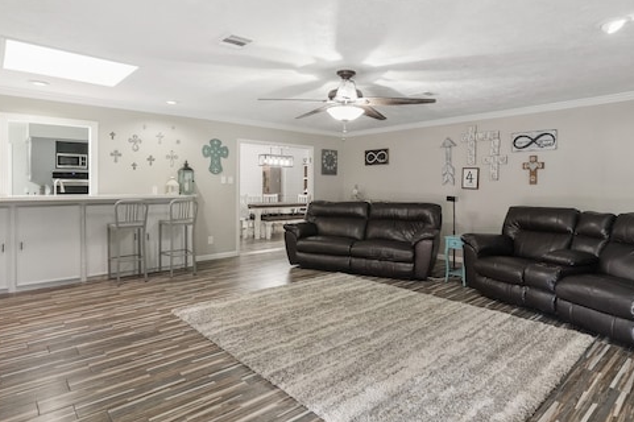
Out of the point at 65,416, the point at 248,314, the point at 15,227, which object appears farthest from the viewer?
the point at 15,227

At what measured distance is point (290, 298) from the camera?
4217 mm

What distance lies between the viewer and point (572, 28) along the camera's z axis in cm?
254

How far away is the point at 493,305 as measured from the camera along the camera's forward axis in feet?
13.2

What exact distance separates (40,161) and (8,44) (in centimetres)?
451

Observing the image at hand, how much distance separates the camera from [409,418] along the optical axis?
6.89 ft

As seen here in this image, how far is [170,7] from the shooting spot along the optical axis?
229 centimetres

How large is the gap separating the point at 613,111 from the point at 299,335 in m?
4.62

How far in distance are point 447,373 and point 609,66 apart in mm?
3205

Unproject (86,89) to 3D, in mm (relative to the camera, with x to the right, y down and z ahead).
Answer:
(-2775, -1478, 4421)

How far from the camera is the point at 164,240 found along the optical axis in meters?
5.57

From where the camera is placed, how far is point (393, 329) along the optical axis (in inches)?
132

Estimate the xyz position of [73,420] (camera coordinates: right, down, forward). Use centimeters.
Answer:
(-135, 115, 215)

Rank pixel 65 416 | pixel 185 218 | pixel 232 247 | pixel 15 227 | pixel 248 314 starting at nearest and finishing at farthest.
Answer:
pixel 65 416 < pixel 248 314 < pixel 15 227 < pixel 185 218 < pixel 232 247

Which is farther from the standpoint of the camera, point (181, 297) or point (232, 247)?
point (232, 247)

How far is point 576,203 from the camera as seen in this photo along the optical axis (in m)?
4.81

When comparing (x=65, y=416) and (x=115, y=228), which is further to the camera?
(x=115, y=228)

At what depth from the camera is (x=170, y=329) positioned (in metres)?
3.39

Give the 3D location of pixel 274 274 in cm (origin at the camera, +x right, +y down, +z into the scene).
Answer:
(-60, 90, 536)

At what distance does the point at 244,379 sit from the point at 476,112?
4.95m

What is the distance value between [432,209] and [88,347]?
14.8 ft

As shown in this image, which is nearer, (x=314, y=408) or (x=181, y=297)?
(x=314, y=408)

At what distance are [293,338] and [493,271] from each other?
7.69 feet
